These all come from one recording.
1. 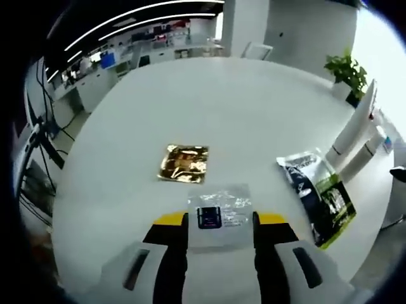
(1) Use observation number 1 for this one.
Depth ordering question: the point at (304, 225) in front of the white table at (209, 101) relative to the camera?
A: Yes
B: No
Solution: A
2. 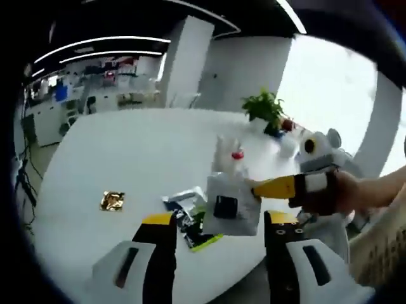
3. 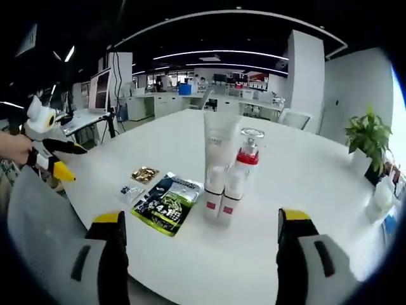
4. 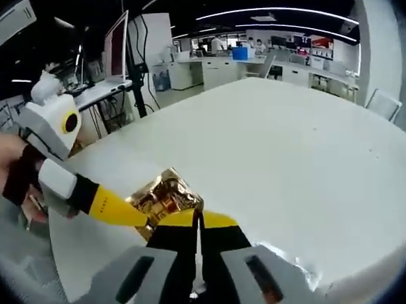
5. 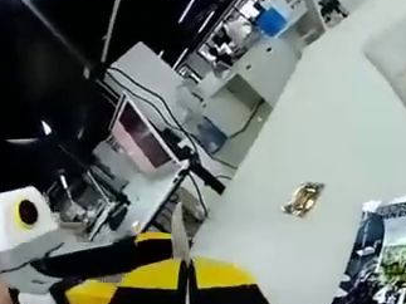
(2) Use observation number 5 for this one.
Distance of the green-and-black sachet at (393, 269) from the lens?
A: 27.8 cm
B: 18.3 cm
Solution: B
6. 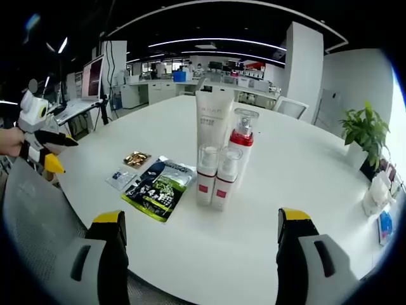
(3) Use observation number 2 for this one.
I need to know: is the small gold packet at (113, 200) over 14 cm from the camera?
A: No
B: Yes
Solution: B
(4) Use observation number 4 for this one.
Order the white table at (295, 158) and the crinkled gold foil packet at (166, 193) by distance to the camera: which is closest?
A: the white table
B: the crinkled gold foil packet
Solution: B
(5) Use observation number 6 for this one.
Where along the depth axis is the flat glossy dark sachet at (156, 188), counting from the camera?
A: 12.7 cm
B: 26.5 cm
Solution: B
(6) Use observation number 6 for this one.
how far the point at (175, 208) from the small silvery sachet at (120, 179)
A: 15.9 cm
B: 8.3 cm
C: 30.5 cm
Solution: A
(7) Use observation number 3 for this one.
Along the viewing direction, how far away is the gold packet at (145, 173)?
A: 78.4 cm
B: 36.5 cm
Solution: B
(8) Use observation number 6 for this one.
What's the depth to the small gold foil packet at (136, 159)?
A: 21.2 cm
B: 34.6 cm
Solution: B
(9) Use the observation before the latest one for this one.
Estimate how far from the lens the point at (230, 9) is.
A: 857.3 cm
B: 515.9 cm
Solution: B
